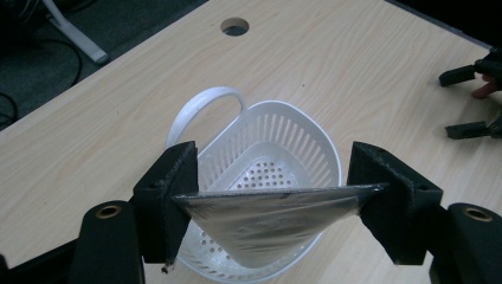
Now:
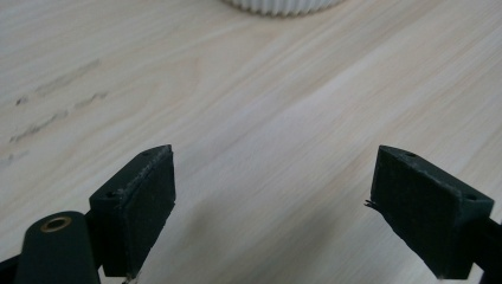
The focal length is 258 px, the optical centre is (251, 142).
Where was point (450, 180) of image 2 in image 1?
on the gripper
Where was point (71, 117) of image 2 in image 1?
out of view
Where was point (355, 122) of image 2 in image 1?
out of view
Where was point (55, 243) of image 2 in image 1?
on the gripper
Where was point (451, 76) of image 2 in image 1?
out of view
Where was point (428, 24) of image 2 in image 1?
[346, 253]
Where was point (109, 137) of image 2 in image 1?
out of view
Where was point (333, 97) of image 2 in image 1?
out of view
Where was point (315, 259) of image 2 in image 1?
out of view
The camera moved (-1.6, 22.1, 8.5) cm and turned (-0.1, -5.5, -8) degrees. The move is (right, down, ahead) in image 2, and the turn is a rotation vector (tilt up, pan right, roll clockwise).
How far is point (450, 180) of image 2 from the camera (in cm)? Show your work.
In image 1: it moves with the camera, so can't triangulate
Depth ≈ 7.1 cm
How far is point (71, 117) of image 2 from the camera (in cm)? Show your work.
In image 1: out of view, so can't triangulate
Depth ≈ 14.6 cm
